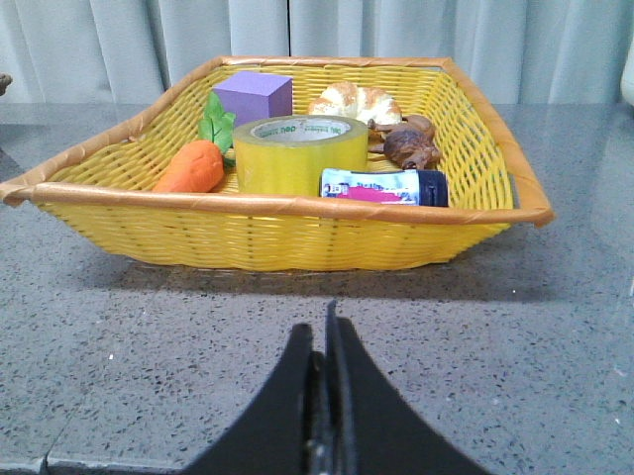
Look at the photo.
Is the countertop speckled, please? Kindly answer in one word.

Yes

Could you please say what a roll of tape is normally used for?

Sticking or sealing things

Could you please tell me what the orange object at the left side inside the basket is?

A carrot

How do I reposition the tool tip sideways and up or down so it's aimed at the purple cube located at (x=254, y=97)? (Unit: centimeters) Roughly is fine.

Go 6 cm left and 2 cm up.

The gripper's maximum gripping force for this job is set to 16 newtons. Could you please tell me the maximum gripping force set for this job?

The maximum gripping force is set to 16 newtons.

